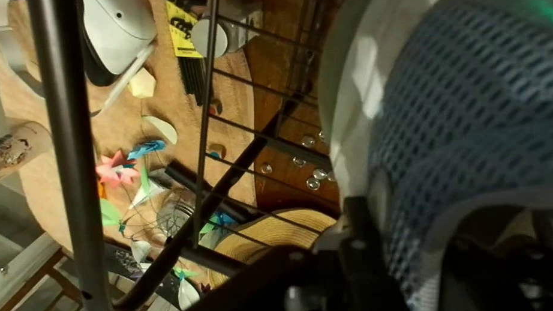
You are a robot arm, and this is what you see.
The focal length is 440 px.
whats closer to the camera the shoe at pixel x=480, y=106 or pixel x=178, y=161
Answer:
The shoe at pixel x=480, y=106
Depth of pixel x=534, y=241 from the viewer?
Answer:
5.0 inches
Estimate depth: pixel x=146, y=283.
Answer:
12.2 inches
Would pixel x=459, y=292 be more than 8.6 inches from the camera in this shot?
Answer:
Nope
Length of the straight line joining pixel x=176, y=102 and the shoe at pixel x=480, y=106?
Answer:
23.2 inches
Which lies at the greater depth: pixel x=475, y=135 or pixel x=176, y=102?
Answer:
Pixel x=176, y=102
